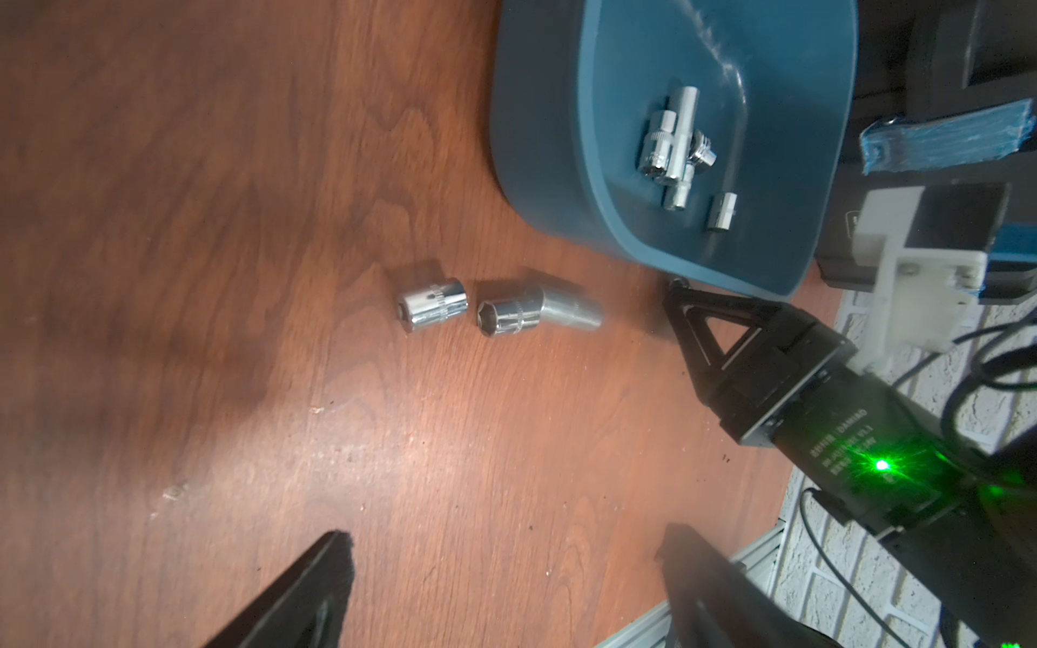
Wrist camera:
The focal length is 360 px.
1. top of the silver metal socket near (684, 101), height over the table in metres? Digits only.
0.021
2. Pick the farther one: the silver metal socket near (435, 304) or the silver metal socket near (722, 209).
silver metal socket near (722, 209)
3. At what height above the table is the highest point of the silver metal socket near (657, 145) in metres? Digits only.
0.016
